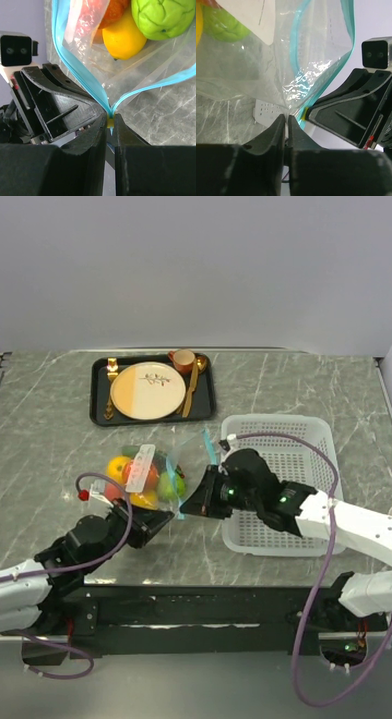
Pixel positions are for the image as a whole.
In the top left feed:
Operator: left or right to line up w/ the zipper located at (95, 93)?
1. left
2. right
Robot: 1
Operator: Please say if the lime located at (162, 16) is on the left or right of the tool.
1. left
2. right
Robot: 2
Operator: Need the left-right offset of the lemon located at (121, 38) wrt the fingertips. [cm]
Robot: Right by 1.1cm.
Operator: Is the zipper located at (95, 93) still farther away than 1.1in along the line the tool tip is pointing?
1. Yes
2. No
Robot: 2
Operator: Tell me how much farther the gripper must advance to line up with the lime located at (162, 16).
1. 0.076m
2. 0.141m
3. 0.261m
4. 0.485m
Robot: 1
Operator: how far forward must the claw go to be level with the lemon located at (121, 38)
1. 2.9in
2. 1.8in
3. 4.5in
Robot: 3
